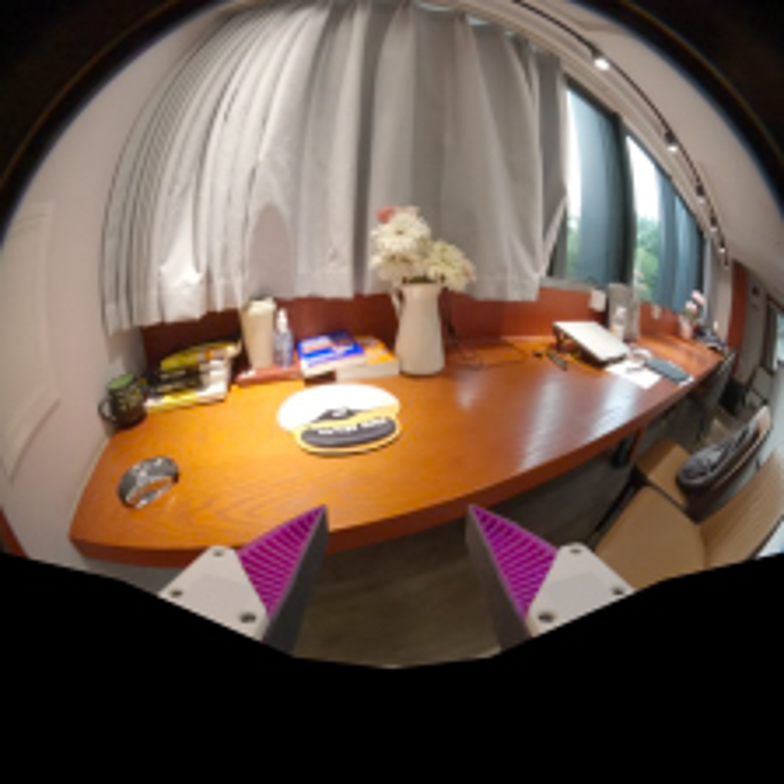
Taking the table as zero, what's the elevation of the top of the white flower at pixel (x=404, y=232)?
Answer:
It reaches 14.7in.
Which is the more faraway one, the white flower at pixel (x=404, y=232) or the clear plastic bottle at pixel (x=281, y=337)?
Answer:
I think the clear plastic bottle.
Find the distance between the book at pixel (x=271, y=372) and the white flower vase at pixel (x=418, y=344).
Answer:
13.9in
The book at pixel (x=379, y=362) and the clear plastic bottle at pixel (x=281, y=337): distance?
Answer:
About 9.4in.
